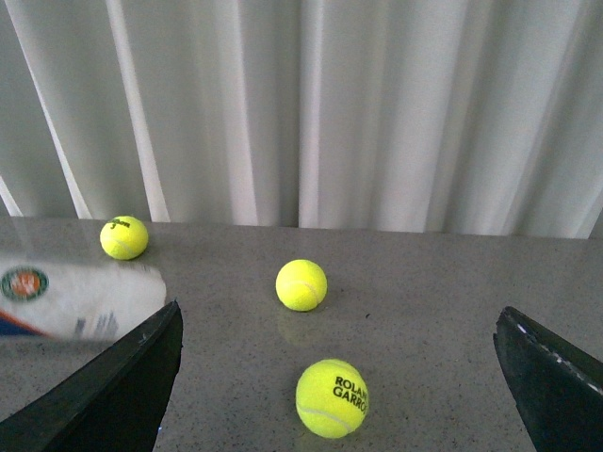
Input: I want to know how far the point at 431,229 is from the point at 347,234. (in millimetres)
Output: 173 millimeters
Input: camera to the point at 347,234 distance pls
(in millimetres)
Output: 693 millimeters
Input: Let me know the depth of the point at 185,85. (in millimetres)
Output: 602 millimeters
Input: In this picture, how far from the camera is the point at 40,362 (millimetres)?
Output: 426 millimeters
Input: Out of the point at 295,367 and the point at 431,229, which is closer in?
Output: the point at 295,367
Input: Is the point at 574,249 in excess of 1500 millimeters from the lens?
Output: no
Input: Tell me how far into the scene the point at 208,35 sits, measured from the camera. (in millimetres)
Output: 554 millimeters
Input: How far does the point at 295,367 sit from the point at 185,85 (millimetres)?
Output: 465 millimeters
